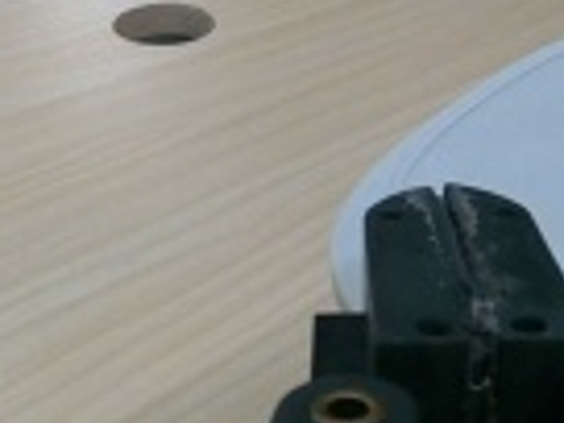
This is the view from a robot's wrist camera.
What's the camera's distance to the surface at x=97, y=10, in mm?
Roughly 465 mm

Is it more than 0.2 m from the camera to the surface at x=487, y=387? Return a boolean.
False

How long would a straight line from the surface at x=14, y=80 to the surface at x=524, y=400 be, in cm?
Roughly 35.8 cm

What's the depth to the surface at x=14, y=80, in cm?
Roughly 40.1 cm

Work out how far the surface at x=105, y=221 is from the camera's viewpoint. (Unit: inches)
Roughly 12.6 in

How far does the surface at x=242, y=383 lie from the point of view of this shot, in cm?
Roughly 25.8 cm

